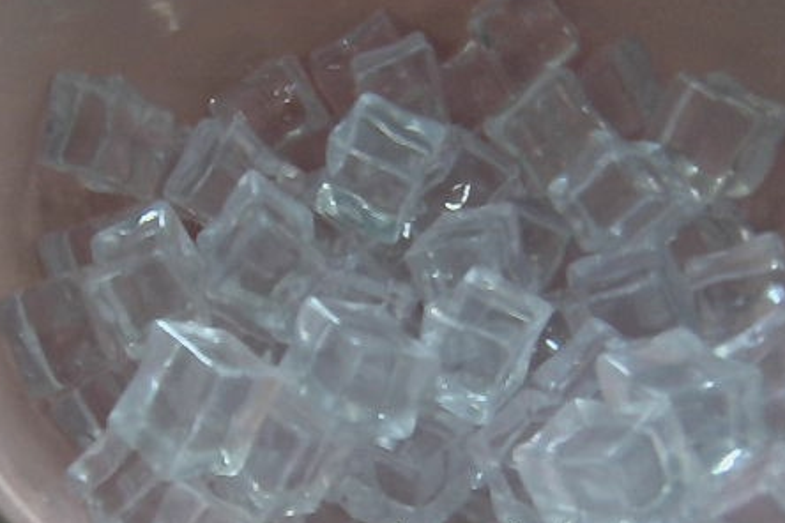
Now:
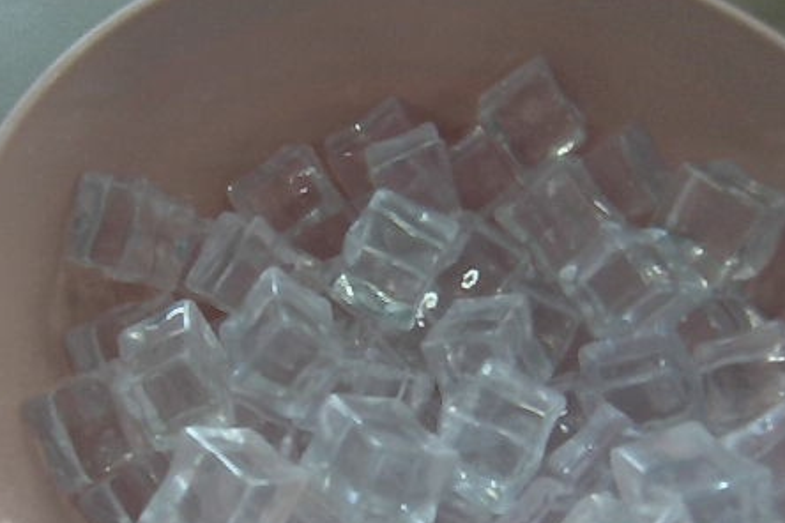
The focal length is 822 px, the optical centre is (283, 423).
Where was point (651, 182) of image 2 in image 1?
[645, 95]
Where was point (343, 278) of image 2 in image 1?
[326, 187]
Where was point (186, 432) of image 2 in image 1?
[157, 325]
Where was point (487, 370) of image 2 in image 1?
[472, 277]
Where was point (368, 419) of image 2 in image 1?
[348, 321]
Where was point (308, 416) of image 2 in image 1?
[287, 326]
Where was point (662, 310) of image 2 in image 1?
[652, 223]
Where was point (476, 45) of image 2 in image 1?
out of view
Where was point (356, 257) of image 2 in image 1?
[340, 165]
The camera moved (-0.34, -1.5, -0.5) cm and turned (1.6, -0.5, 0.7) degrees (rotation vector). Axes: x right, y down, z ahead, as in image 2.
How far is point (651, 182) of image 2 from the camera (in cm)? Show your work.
In image 1: (645, 95)
Lens distortion: small
Without the rotation = (645, 95) rotated by (-1.6, 0.5, -0.7) degrees = (646, 116)
Shift in y = 116 - 182 = -66 px
Pixels from centre = 116 - 423 = -307 px
Depth = (focal length * move down - pixels from centre * move ahead) / shift = (822 * (-1.5) - (-307) * (-0.5)) / (-66) = (-1233 - 153.5) / (-66) = -1386.5 / (-66) = 21.0 cm
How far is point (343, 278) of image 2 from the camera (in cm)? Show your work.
In image 1: (326, 187)
Lens distortion: small
Without the rotation = (326, 187) rotated by (-1.6, 0.5, -0.7) degrees = (330, 211)
Shift in y = 211 - 278 = -67 px
Pixels from centre = 211 - 423 = -212 px
Depth = (focal length * move down - pixels from centre * move ahead) / shift = (822 * (-1.5) - (-212) * (-0.5)) / (-67) = (-1233 - 106) / (-67) = -1339 / (-67) = 20.0 cm
